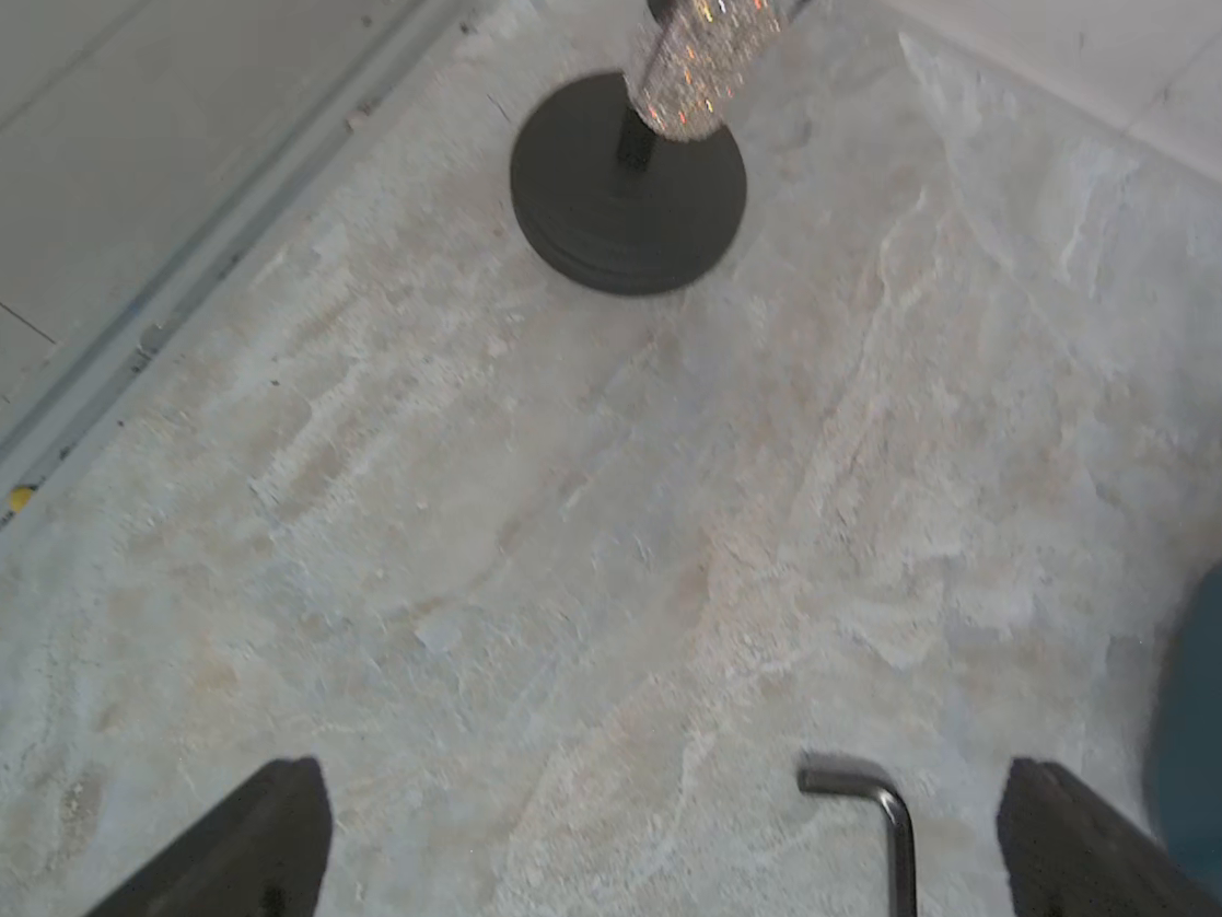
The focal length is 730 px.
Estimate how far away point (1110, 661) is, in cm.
29.5
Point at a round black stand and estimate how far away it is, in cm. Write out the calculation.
Position in the image: (627, 182)
Edges: (516, 133), (729, 248)
Size in pixels = sqrt((729 - 516)^2 + (248 - 133)^2) = 242 px
Real size: about 10.9 cm
Distance = focal length * real size / size in pixels = 730 * 10.9 / 242 = 32.9 cm
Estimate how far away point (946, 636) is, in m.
0.290
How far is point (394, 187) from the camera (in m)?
0.334
